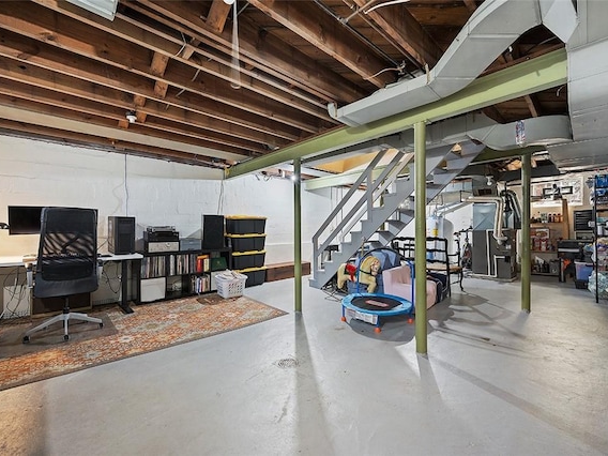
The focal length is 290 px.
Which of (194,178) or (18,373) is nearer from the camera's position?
(18,373)

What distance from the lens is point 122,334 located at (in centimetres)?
341

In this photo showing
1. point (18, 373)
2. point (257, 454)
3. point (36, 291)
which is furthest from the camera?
point (36, 291)

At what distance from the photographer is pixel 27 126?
4.09m

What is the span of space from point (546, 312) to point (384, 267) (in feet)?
7.50

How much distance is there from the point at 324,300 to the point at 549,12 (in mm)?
4225

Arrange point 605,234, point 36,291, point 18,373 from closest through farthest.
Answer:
point 18,373 < point 36,291 < point 605,234

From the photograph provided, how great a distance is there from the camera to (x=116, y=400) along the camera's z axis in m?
2.13

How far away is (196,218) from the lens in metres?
5.97

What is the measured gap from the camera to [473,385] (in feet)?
7.01

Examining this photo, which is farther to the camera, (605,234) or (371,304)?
(605,234)

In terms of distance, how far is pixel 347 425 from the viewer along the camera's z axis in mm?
1768

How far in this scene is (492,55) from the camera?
1.79 metres

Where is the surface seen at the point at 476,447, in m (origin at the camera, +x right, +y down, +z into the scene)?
(0.95, 1.20, 1.54)

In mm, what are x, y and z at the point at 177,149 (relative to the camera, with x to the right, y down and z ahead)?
(-2137, -1336, 5026)

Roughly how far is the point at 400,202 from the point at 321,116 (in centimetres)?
170

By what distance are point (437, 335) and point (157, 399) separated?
2.74 m

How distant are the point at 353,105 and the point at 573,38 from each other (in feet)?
5.57

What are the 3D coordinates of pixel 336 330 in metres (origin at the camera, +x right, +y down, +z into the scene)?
(0.40, 1.21, 3.40)

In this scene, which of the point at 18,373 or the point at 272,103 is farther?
the point at 272,103

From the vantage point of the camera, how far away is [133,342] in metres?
3.19

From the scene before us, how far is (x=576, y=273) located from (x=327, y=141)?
569 cm

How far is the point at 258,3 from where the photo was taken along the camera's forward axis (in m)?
1.70
